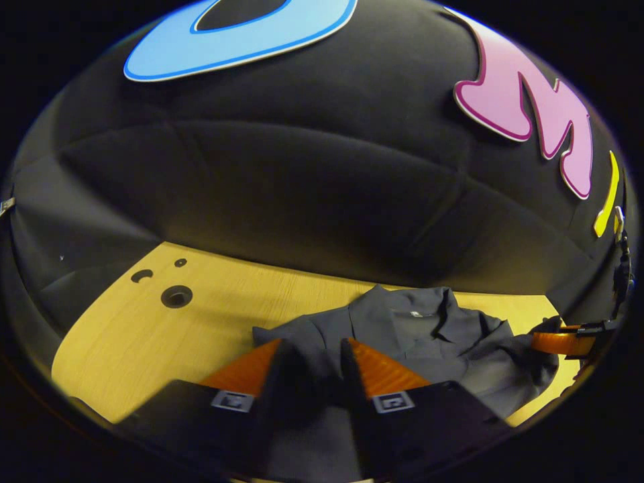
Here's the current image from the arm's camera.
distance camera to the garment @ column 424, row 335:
27 centimeters
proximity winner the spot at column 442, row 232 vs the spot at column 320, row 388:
The spot at column 320, row 388
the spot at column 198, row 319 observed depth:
24 centimeters
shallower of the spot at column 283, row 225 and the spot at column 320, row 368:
The spot at column 320, row 368
